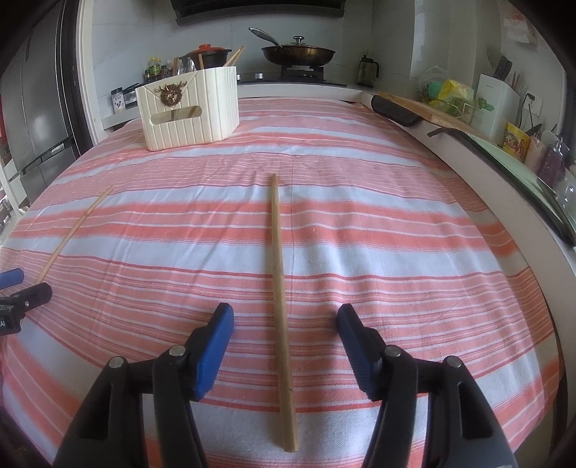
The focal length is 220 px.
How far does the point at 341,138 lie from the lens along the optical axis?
1.060 feet

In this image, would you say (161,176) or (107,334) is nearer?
(107,334)

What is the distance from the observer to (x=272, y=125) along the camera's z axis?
352 millimetres

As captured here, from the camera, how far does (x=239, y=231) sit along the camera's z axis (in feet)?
0.561

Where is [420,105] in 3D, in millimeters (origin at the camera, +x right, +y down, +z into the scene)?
(324, -341, 369)

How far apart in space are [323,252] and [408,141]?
0.380m

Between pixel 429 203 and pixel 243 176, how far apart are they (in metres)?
0.212

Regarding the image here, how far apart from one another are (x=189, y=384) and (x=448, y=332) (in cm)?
14.8

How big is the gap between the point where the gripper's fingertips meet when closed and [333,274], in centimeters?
3.9

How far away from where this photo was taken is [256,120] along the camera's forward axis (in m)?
0.393

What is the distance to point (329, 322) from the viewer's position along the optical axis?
4.68 inches

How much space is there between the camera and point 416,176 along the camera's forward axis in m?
0.247

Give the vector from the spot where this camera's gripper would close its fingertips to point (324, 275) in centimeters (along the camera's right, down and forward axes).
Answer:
(2.5, -1.9, 1.2)

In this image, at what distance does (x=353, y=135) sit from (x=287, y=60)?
66.8cm

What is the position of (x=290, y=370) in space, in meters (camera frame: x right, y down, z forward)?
(0.003, 0.061, 0.100)

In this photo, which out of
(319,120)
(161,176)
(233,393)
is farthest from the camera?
(319,120)

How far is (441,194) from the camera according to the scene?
0.222 m

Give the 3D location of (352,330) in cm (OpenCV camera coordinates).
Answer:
(3.0, 3.6, 8.9)

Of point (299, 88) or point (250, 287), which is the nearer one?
point (250, 287)

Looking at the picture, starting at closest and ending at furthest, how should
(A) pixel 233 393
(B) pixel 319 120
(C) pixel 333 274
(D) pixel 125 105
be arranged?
1. (A) pixel 233 393
2. (C) pixel 333 274
3. (B) pixel 319 120
4. (D) pixel 125 105

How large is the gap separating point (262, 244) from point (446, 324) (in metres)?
0.144

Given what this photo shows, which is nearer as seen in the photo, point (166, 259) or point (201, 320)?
point (201, 320)

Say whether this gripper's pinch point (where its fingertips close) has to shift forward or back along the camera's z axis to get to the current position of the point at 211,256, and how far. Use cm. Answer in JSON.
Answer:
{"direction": "forward", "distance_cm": 2.4}

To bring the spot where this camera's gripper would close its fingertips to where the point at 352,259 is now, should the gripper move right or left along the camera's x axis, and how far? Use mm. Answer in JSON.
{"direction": "right", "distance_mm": 47}

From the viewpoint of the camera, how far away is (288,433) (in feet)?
0.245

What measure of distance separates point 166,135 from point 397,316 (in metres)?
0.395

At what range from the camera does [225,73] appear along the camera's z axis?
0.828 feet
